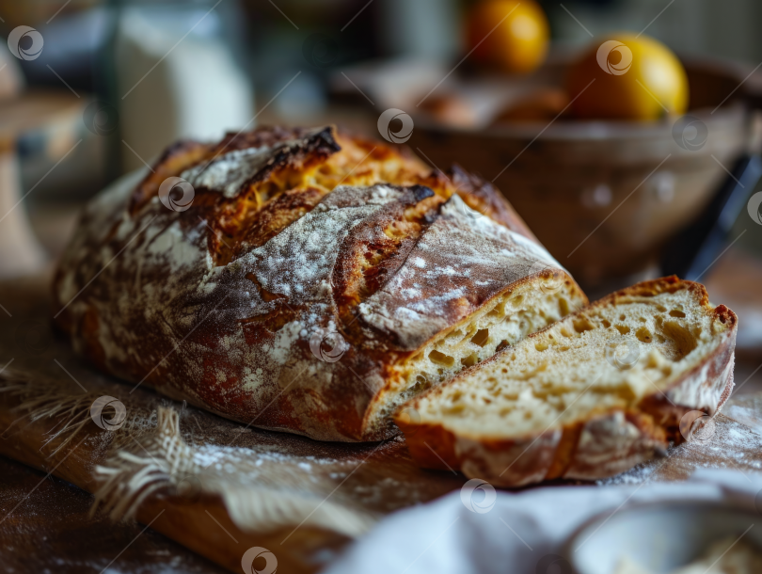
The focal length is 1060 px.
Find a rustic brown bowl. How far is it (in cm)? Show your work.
Position in the image: (606, 171)
Opposite edges: (417, 151), (750, 149)
Apparent span = √((750 − 417)² + (151 − 149)²) = 333 px
Real span ≈ 18.9 cm
Distance = focal length × real span ÷ apparent span = 1060 × 18.9 ÷ 333 = 60.2 cm
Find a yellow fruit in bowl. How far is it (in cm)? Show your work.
Position in the image: (627, 80)
Opposite edges: (566, 81), (687, 80)
Apparent span = √((687 − 566)² + (81 − 80)²) = 121 px
Real span ≈ 6.9 cm
Distance = focal length × real span ÷ apparent span = 1060 × 6.9 ÷ 121 = 60.4 cm
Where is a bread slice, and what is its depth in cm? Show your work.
Position in the image: (581, 390)
Opposite edges: (412, 454), (734, 330)
Apparent span = √((734 − 412)² + (454 − 330)²) = 345 px
Real span ≈ 13.7 cm
Distance = focal length × real span ÷ apparent span = 1060 × 13.7 ÷ 345 = 42.1 cm
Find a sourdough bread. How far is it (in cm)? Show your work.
Position in the image: (302, 281)
Opposite edges: (57, 281), (573, 281)
Apparent span = 573 − 57 = 516 px
Real span ≈ 22.5 cm
Distance = focal length × real span ÷ apparent span = 1060 × 22.5 ÷ 516 = 46.2 cm
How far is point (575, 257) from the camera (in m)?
0.623
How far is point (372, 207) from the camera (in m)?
0.467
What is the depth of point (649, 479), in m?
0.416
